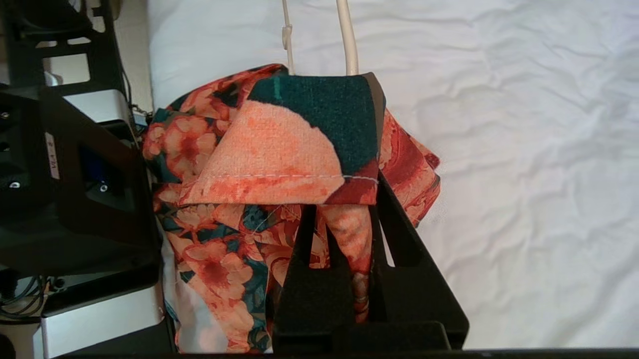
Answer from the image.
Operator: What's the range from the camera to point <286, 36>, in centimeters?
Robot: Looks like 53.8 centimeters.
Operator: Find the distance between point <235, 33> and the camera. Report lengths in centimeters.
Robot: 54.8 centimeters from the camera.
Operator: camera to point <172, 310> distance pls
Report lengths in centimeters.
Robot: 44.0 centimeters.
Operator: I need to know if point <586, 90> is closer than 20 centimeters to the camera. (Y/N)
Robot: N
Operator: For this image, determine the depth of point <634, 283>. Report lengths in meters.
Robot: 0.437 meters from the camera.
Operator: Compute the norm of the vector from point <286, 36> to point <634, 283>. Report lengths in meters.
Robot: Just about 0.637 meters.
